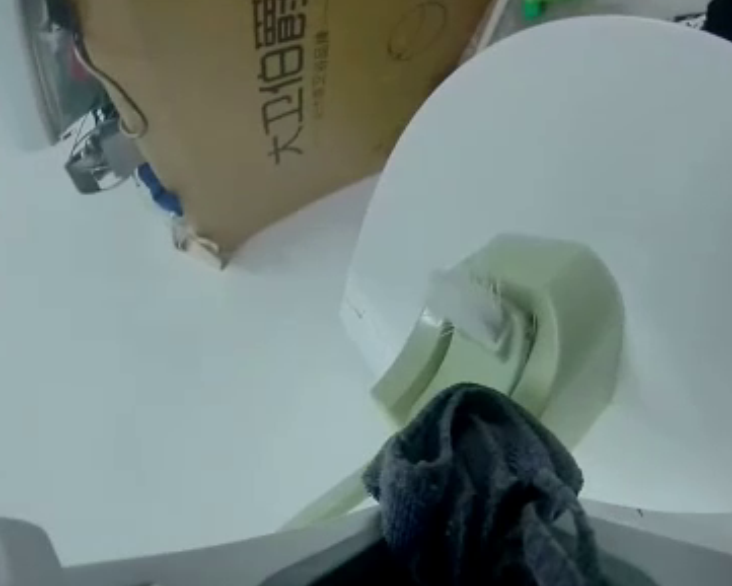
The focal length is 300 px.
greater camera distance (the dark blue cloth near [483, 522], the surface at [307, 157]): the surface at [307, 157]
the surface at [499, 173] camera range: 0.154 metres
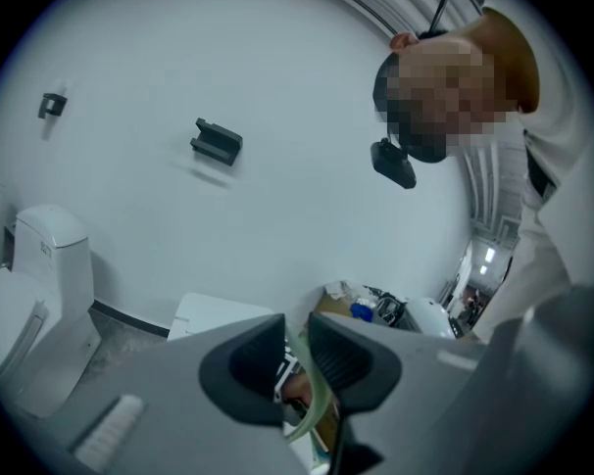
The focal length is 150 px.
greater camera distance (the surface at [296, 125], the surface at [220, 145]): the surface at [296, 125]
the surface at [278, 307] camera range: 0.790 metres
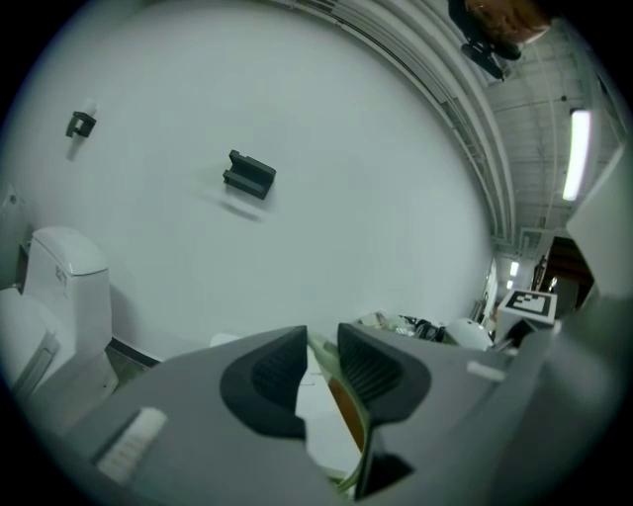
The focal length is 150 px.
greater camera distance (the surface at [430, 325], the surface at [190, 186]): the surface at [430, 325]
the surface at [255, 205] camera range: 0.542 metres
